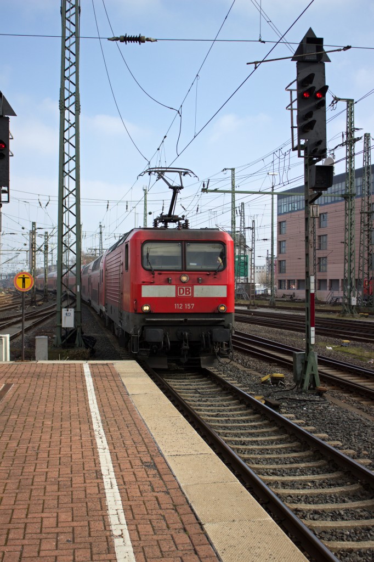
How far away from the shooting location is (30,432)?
18.2 ft

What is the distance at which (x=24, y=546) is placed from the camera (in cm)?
317

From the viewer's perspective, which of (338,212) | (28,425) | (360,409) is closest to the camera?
(28,425)

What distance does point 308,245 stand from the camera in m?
9.22

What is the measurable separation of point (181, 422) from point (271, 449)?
115 cm

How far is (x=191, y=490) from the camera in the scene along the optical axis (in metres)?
4.07

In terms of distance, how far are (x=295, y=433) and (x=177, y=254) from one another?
5.10 m

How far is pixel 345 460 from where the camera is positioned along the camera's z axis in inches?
208

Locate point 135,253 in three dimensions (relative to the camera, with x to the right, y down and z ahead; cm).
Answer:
(-108, -57, 1038)

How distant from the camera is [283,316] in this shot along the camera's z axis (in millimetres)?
28609

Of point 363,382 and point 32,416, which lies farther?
point 363,382

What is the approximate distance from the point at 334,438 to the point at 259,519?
3127 mm

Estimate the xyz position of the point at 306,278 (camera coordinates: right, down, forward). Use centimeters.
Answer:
(222, -5, 907)

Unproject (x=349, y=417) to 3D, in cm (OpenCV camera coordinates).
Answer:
(244, 205, 737)

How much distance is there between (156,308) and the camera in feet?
33.5

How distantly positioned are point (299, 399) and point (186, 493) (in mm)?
4769

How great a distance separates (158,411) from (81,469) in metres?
2.11

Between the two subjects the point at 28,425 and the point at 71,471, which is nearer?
the point at 71,471

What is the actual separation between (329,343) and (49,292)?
55745 mm

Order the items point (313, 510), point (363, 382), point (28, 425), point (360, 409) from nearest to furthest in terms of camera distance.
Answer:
point (313, 510) → point (28, 425) → point (360, 409) → point (363, 382)

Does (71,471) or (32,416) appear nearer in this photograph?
(71,471)

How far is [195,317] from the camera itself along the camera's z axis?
10398mm

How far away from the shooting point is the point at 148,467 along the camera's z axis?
180 inches
